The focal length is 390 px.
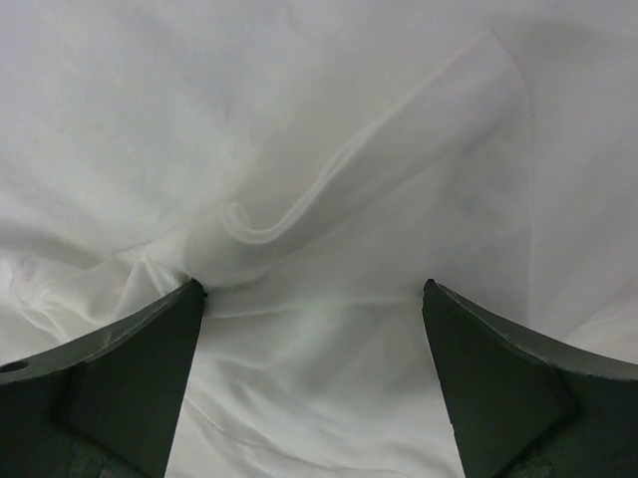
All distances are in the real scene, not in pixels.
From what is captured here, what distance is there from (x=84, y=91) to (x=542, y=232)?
162 millimetres

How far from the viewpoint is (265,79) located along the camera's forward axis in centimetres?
12.3

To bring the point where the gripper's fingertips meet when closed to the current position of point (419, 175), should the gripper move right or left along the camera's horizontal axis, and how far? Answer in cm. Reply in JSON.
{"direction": "right", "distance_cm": 3.6}

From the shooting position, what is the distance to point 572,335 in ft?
0.532

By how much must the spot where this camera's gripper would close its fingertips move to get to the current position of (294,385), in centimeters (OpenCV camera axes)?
(-0.7, 4.0, 1.2)

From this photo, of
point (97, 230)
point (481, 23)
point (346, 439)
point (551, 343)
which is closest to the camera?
point (551, 343)

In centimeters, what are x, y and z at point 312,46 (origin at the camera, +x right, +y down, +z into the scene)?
(-0.1, -6.0, 12.0)

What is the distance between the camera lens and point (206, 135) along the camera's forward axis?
0.426 feet

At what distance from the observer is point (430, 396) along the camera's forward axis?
16.0 cm

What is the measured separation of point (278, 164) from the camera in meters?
0.133

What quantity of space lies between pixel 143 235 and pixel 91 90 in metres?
0.051

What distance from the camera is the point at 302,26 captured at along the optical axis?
4.63 inches

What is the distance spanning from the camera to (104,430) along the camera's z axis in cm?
8.0

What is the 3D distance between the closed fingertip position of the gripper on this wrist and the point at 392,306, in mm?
32

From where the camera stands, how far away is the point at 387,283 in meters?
0.146

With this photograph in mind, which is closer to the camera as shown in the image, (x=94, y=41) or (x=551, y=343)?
(x=551, y=343)

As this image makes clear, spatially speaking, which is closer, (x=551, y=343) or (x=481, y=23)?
(x=551, y=343)

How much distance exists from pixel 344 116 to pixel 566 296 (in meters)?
0.107

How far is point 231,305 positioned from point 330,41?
0.100 meters

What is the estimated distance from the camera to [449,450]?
17.6cm

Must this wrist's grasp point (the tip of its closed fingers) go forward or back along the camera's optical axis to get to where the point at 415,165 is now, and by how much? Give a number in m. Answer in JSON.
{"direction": "back", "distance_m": 0.020}

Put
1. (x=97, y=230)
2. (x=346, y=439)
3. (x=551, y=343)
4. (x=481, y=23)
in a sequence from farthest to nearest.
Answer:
(x=346, y=439) → (x=97, y=230) → (x=481, y=23) → (x=551, y=343)

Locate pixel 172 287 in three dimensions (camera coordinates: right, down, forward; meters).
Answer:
(-0.054, 0.018, 0.145)

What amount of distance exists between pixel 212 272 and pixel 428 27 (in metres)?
0.108

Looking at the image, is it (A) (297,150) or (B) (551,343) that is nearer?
(B) (551,343)

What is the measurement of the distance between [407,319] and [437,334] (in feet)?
0.068

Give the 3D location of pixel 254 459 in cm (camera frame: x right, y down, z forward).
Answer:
(-2.9, 10.3, 18.1)
